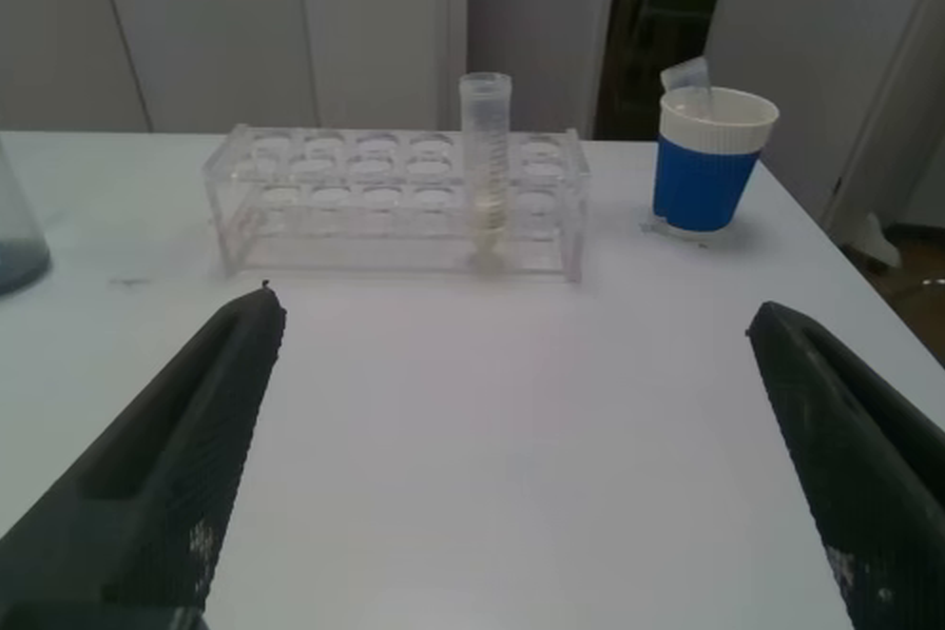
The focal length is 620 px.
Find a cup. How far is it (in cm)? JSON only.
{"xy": [717, 120], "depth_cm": 43.5}
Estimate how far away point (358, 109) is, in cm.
125.0
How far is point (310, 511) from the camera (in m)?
0.27
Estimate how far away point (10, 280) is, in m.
0.39
